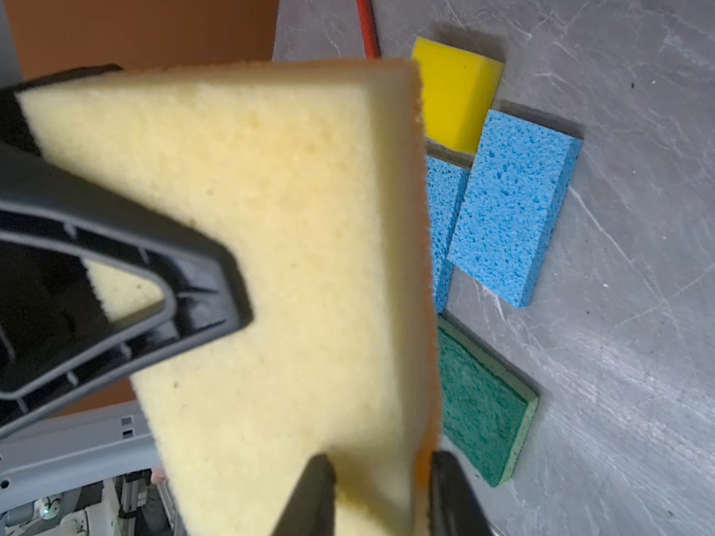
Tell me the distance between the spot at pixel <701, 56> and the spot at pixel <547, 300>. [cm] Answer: 17.3
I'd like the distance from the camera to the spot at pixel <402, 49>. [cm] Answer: 46.1
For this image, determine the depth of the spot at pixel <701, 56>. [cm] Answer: 26.1
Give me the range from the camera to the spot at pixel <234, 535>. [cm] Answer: 12.9
